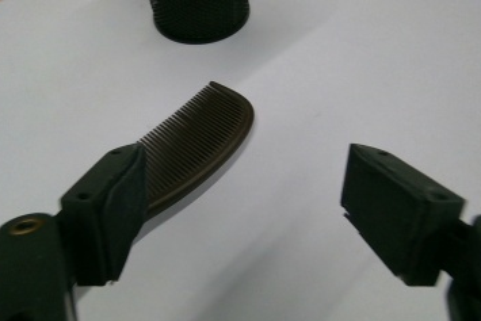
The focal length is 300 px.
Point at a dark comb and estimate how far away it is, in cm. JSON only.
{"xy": [194, 22], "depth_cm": 21.9}
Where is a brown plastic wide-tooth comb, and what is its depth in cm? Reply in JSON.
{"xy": [194, 141], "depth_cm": 18.0}
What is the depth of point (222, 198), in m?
0.16
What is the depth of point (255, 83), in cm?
20.7
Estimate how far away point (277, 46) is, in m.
0.23
